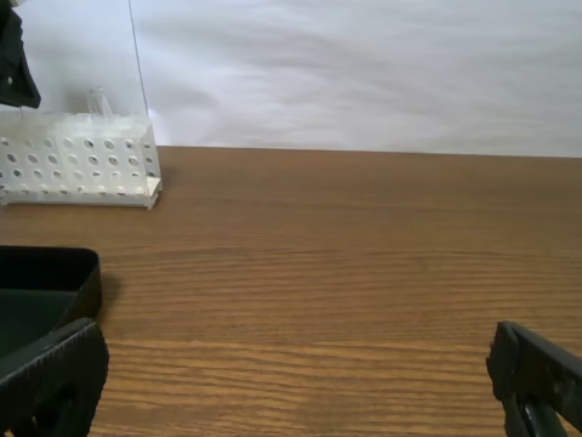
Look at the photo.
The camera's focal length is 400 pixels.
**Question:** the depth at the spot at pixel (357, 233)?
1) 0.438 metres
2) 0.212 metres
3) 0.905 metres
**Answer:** 1)

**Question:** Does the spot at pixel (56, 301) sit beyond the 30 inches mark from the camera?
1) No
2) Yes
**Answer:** 1)

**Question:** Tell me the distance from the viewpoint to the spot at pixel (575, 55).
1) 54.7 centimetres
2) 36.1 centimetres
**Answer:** 1)

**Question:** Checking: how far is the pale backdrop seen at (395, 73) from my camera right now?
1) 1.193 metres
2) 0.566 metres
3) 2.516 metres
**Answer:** 2)

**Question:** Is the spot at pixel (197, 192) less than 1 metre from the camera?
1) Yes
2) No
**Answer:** 1)

